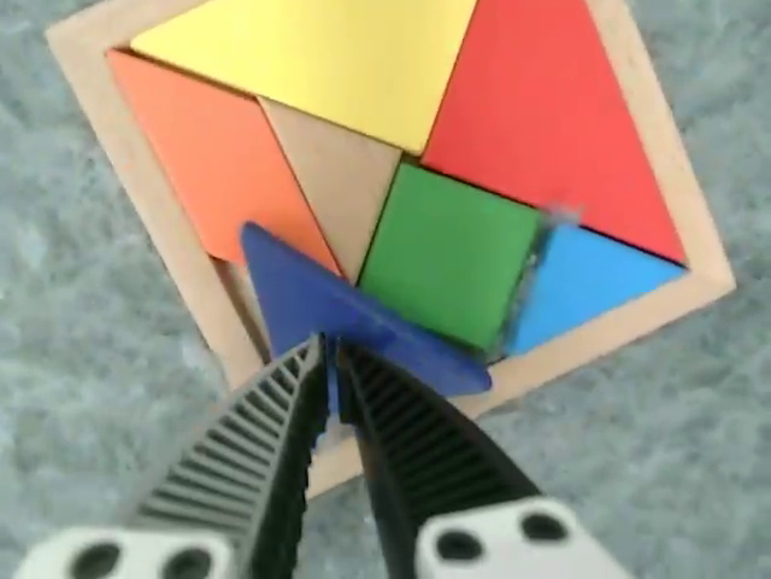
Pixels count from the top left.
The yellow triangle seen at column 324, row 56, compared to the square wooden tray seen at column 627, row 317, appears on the left side in the image.
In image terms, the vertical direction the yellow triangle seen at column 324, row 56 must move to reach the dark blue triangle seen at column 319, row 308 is down.
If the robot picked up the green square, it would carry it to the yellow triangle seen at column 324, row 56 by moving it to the left in the frame.
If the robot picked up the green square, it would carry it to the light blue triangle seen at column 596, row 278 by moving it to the right in the frame.
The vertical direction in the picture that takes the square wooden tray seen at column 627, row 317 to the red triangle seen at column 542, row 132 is up.
